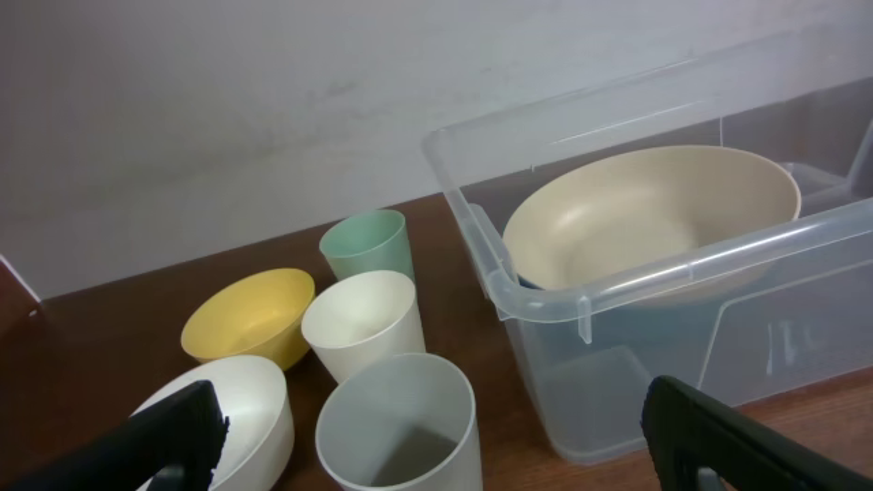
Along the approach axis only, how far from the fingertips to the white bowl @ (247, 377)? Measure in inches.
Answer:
7.1 inches ahead.
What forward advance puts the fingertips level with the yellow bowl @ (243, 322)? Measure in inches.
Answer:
About 11.1 inches, forward only.
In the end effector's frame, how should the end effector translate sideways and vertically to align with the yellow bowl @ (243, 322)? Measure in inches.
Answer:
It's 7.5 inches to the left and 7.2 inches down in the gripper's frame.
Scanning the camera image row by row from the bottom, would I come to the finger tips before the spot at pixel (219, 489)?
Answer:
No.
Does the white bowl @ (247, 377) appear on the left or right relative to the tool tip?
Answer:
Easy: left.
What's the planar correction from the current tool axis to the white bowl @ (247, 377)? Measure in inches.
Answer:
To line the gripper up with the white bowl @ (247, 377) in its own frame, it should move 5.5 inches to the left and 6.2 inches down.
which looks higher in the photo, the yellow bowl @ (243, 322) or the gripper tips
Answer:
The yellow bowl @ (243, 322) is higher in the photo.
